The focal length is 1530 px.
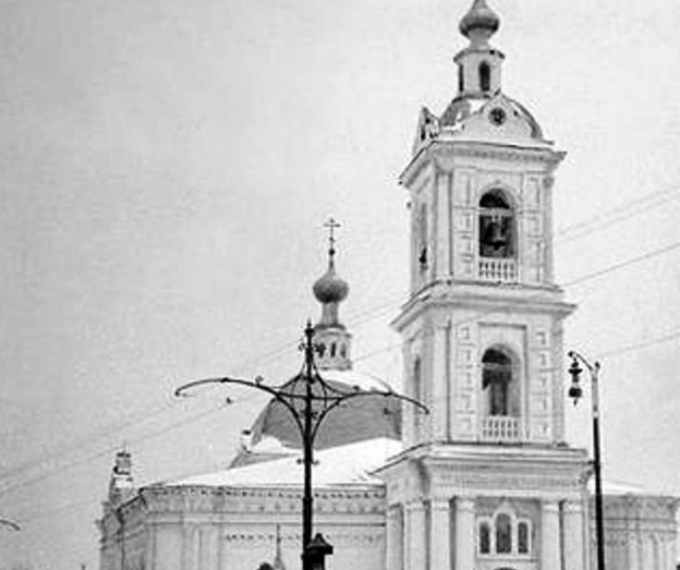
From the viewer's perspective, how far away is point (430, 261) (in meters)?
54.3

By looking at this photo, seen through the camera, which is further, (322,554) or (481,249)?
(481,249)

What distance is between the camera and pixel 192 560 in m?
57.0

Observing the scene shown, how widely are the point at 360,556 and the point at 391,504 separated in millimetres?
2741

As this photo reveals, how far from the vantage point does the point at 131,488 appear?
6899 cm

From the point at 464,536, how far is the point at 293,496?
361 inches

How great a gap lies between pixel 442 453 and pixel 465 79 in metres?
14.5

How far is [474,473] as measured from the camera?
5153 centimetres

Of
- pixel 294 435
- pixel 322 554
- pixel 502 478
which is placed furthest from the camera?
pixel 294 435

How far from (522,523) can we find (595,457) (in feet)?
58.6

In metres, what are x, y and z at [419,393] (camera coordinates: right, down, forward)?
(2.86, 3.95, 55.45)

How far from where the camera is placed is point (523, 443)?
52.7m

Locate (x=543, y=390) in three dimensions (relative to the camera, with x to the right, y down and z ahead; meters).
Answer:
(7.15, 3.72, 53.82)

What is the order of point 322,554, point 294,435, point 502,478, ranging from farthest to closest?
1. point 294,435
2. point 502,478
3. point 322,554

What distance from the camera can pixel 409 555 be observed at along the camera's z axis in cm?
5190

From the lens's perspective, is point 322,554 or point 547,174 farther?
point 547,174

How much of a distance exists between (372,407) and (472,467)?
20.1m

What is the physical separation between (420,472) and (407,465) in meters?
1.14

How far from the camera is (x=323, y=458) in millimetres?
63498

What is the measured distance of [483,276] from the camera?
54.1m

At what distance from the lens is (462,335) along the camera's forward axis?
2094 inches

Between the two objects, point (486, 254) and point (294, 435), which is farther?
point (294, 435)

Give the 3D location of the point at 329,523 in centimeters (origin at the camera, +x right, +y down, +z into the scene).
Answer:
(-39, 899, 5755)
